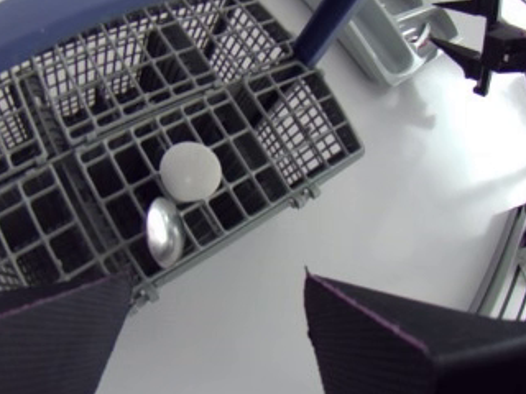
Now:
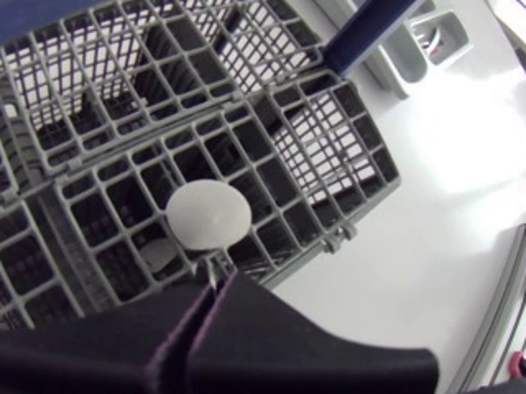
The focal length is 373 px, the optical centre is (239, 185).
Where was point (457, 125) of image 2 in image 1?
[445, 113]
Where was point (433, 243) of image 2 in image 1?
[419, 222]
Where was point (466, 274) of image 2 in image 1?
[454, 253]
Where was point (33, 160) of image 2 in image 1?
[58, 138]
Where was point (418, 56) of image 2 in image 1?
[403, 49]
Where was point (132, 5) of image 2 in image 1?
[133, 15]
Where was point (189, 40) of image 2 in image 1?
[179, 42]
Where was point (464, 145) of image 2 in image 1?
[452, 132]
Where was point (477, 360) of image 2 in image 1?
hidden
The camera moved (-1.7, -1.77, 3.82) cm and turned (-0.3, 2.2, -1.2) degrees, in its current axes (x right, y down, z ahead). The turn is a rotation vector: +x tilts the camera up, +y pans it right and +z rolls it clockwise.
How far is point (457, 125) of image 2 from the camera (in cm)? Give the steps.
Match in image 1: (445, 113)
Lens distortion: too large to triangulate
Depth ≈ 43.6 cm
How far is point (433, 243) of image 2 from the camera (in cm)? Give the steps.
Match in image 1: (419, 222)
Lens distortion: too large to triangulate
Depth ≈ 35.1 cm
